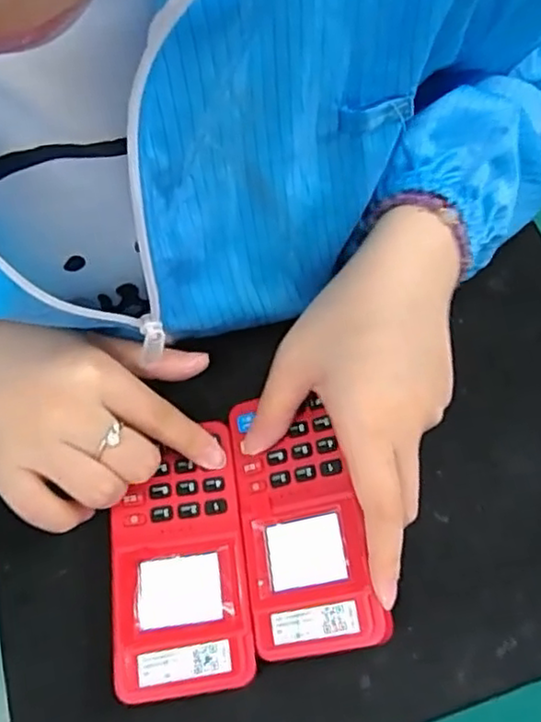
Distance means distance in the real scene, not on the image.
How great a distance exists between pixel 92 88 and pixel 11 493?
0.170m

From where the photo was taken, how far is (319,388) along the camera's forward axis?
296 millimetres

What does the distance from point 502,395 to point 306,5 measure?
0.742ft

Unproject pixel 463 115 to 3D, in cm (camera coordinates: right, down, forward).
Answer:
(9.5, -12.1, 30.6)

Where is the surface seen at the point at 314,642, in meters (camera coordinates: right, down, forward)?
(0.019, 0.122, 0.282)

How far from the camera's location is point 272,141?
0.264m

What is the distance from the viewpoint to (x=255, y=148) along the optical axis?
264 mm

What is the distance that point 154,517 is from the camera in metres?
0.311

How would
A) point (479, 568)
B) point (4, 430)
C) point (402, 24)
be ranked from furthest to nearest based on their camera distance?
point (479, 568) → point (4, 430) → point (402, 24)

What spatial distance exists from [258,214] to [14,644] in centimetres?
23.1

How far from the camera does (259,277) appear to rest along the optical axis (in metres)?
0.316

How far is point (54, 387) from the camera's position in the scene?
11.17 inches

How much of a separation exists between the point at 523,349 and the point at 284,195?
0.170m

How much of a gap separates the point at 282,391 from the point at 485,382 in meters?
0.126

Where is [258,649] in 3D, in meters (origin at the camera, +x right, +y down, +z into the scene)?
(-0.005, 0.127, 0.288)

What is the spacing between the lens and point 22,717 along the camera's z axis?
0.963 ft

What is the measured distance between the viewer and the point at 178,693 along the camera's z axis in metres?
0.279

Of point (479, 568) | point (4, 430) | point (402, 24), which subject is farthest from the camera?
point (479, 568)

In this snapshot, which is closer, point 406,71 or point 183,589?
point 406,71

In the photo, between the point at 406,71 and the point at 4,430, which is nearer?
the point at 406,71

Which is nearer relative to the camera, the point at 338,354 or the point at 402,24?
the point at 402,24

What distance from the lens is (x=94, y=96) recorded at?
0.217 meters

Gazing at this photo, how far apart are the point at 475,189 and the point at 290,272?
0.099 m
